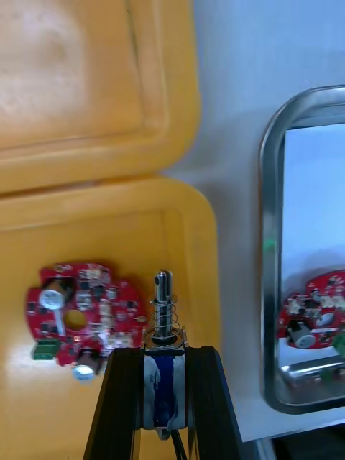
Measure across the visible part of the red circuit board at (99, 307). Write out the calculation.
True size ~ 8.8 cm
Opposite edges: (27, 320), (142, 300)
Apparent size = sqrt((142 - 27)**2 + (320 - 300)**2) = 117 px
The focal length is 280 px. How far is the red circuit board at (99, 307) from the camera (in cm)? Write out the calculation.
Distance from the camera = focal length * true size / apparent size = 280 * 8.8 / 117 = 21.1 cm
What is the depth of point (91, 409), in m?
0.24
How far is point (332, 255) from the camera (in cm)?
22.9
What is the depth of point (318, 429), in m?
0.54
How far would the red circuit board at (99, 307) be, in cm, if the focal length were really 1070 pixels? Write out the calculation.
Distance from the camera = focal length * true size / apparent size = 1070 * 8.8 / 117 = 80.5 cm
